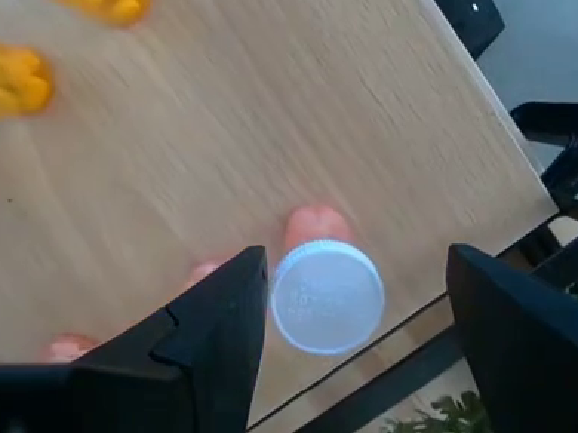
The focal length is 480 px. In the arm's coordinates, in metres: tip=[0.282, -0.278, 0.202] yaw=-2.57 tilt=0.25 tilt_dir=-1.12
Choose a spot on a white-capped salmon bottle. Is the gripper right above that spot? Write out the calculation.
White-capped salmon bottle: at (328, 295)
Going straight down, the gripper lands at: (343, 214)
Offset right in the picture: about -0.006 m
Offset up in the picture: about -0.021 m
Picture right, in the arm's axes = (cos(yaw), sin(yaw)) = (cos(-2.57), sin(-2.57)) = (-0.841, -0.541)
Picture up, in the arm's axes = (-sin(yaw), cos(yaw)) = (0.541, -0.841)
Move = offset right * picture right + offset up * picture up = -0.006 * (-0.841, -0.541) + (-0.021) * (0.541, -0.841) = (-0.006, 0.021) m
Goal = tip + move = (0.282, -0.278) + (-0.006, 0.021) = (0.276, -0.257) m
Length of the move = sqrt((-0.006)^2 + 0.021^2) = 0.022 m
Lined up (within 0.02 m)? 0.022 >= 0.02, so no
